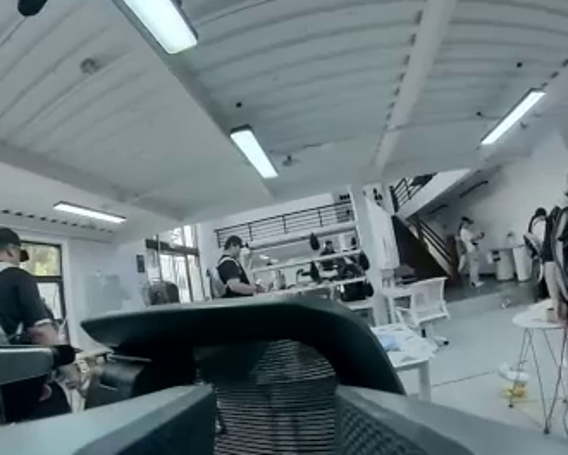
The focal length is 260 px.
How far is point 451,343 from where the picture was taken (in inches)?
110.16

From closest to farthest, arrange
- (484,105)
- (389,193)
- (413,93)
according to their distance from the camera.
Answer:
(413,93)
(484,105)
(389,193)

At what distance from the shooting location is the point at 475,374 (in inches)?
74.03

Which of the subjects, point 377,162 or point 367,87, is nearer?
point 367,87

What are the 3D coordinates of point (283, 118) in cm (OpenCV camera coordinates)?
(-0.4, -123.4, 285.5)

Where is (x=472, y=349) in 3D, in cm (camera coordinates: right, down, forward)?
(224.4, 135.9, 246.4)

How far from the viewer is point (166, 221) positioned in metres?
4.970

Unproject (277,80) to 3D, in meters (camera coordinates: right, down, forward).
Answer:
(-0.047, -1.345, 2.242)

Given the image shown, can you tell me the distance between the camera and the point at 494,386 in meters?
1.569

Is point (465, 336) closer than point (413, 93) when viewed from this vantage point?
No

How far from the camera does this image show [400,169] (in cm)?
444.2

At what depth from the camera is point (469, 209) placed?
5.383 meters

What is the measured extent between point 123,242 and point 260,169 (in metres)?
3.733

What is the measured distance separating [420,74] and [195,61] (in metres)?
1.909

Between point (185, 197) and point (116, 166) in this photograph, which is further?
point (185, 197)

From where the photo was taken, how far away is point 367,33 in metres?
1.811

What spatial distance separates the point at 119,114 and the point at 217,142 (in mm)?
1181

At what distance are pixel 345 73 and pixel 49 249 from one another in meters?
5.660

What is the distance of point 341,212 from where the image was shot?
5.815 meters

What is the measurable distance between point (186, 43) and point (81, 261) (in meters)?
4.904

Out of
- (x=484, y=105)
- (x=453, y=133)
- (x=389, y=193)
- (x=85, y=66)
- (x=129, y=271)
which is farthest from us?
(x=389, y=193)

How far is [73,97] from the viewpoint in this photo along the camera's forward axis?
1707 millimetres

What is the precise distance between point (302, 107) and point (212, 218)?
2.974 metres
